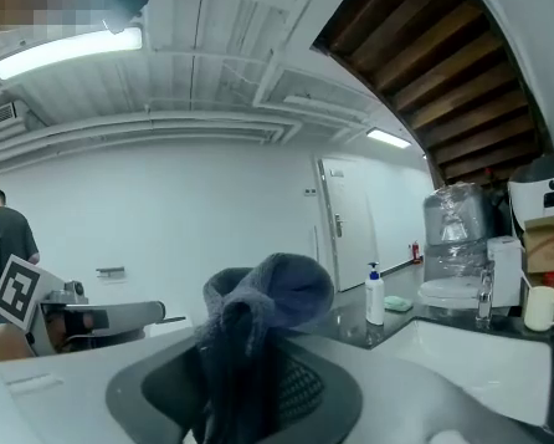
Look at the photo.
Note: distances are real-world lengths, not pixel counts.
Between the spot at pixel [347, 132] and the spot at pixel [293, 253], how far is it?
~208.7 cm.
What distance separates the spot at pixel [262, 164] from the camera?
~246.7 cm.
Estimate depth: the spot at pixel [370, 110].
~236.2 cm.
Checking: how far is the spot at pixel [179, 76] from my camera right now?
~147.2 cm.
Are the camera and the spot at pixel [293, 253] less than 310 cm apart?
Yep.
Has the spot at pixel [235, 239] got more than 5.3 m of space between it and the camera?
Nope.
